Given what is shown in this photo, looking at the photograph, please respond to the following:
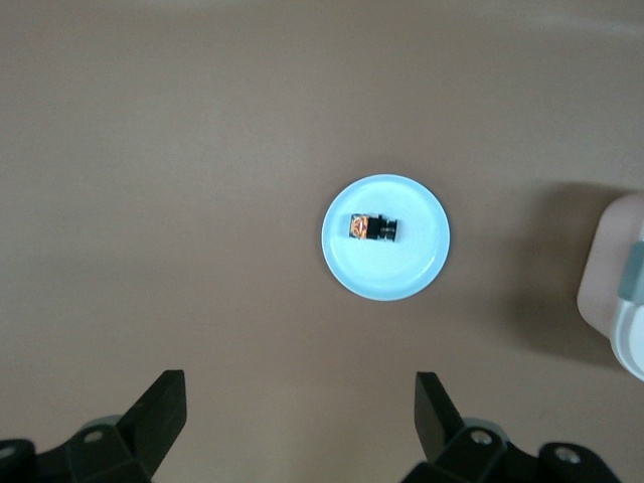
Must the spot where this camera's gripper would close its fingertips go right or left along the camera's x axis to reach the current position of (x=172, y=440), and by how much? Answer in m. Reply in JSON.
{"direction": "left", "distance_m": 0.043}

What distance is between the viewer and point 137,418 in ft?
0.378

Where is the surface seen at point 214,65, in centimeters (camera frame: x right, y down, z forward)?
(-16.7, -27.3, 58.7)

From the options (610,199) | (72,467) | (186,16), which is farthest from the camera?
(186,16)

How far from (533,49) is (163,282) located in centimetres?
65.6

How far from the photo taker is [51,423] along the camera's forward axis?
0.707 m

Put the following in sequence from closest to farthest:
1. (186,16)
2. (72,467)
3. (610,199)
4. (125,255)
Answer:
1. (72,467)
2. (610,199)
3. (186,16)
4. (125,255)

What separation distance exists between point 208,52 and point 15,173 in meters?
0.389

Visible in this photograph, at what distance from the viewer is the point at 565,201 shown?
0.555 meters

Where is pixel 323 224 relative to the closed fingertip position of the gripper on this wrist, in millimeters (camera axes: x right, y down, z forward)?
(8, -93, 420)

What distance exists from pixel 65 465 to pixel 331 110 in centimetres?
54.7

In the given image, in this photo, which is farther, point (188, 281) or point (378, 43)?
point (188, 281)

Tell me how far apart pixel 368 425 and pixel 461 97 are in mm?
526

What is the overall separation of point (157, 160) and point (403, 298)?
1.445ft

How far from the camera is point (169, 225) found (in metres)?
0.630

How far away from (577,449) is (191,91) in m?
0.637

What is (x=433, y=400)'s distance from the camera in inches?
4.96

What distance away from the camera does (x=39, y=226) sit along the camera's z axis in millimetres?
658

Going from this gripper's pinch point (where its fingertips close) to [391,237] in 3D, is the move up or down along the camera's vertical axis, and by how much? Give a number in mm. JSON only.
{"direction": "up", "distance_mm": 74}

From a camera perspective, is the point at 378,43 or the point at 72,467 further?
the point at 378,43

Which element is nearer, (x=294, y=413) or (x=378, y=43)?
(x=378, y=43)

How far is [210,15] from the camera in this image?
1.897ft

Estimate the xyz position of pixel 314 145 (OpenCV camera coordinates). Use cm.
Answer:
(-1.6, -15.1, 58.6)

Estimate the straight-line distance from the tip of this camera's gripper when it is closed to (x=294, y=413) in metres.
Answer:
0.531

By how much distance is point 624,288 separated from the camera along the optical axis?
41.9 cm

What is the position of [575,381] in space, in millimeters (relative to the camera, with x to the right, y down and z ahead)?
(379, 207, 587)

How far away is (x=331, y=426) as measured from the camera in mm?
643
